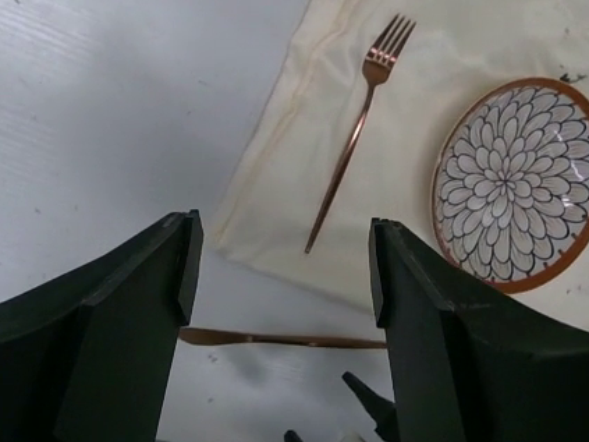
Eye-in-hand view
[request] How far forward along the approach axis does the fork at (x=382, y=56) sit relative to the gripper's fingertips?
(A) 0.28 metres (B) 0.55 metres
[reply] A
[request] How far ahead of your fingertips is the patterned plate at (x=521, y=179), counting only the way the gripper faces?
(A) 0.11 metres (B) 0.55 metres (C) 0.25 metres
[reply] C
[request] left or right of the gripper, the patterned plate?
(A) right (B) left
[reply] A
